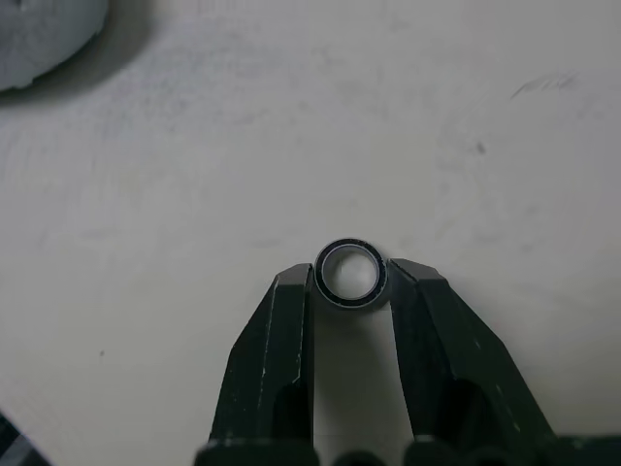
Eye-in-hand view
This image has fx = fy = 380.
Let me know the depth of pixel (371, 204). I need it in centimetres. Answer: Maybe 11.6 centimetres.
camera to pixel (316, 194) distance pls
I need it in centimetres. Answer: That's 11.9 centimetres.
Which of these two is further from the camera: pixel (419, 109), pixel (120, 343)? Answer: Pixel (419, 109), it's more distant.
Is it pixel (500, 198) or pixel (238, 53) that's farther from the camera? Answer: Pixel (238, 53) is deeper.
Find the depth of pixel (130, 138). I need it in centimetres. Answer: Approximately 13.3 centimetres.
